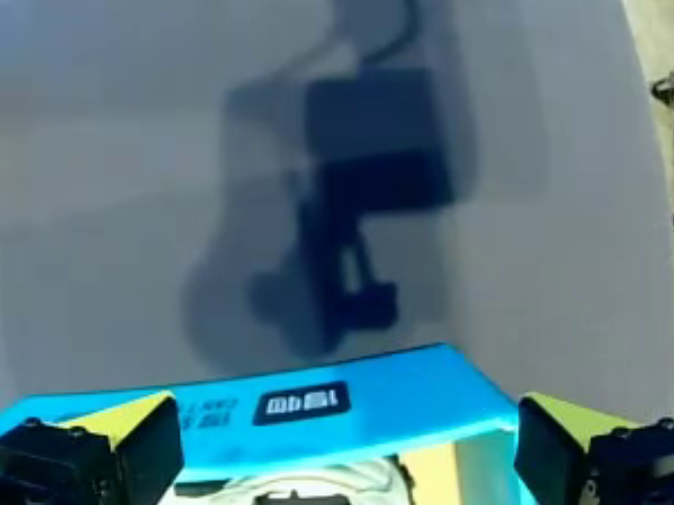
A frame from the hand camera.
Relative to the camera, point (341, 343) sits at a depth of 34.8 centimetres.
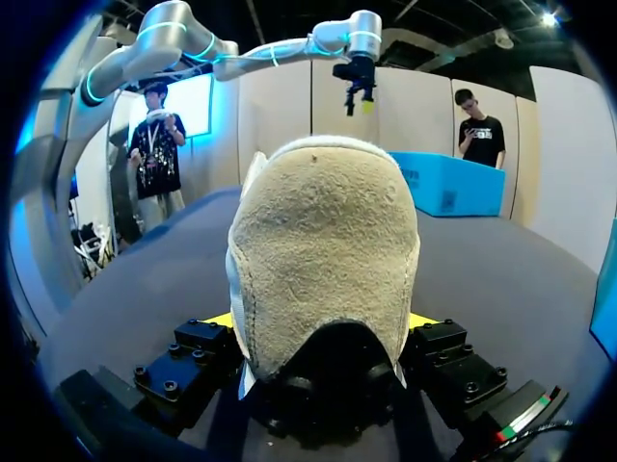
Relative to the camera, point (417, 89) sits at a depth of 142.2 centimetres.
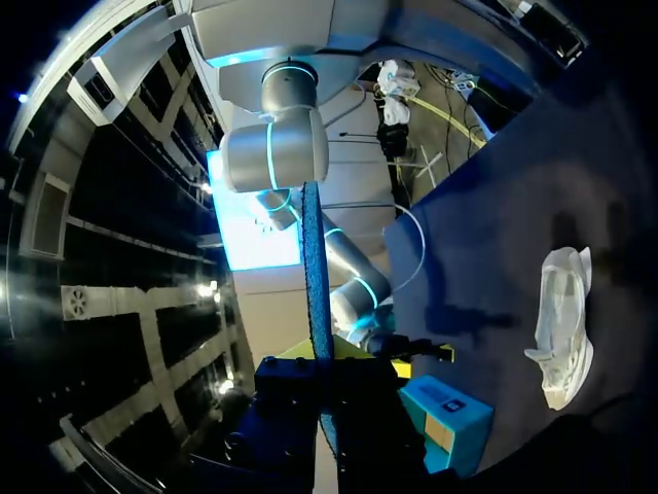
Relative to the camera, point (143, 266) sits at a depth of 316.3 centimetres.
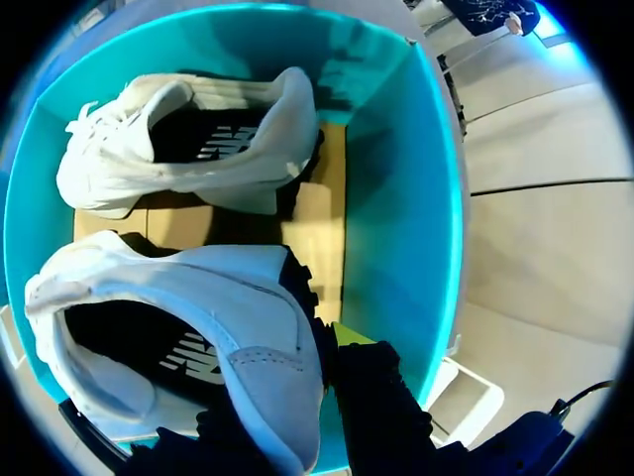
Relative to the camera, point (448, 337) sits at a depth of 8.8 centimetres.
